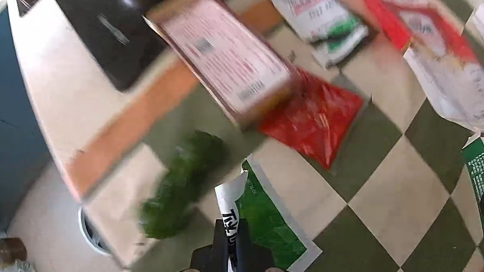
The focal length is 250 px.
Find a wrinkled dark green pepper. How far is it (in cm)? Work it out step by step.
Location: (165, 213)
Opposite edges: (150, 237), (212, 135)
Apparent size = √((212 - 150)² + (237 - 135)²) = 119 px
Physical size ≈ 10.0 cm
Depth = focal length · physical size / apparent size = 250 · 10.0 / 119 = 21.0 cm
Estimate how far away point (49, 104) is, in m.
0.251
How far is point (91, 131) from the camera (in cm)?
23.2
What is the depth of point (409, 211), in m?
0.182
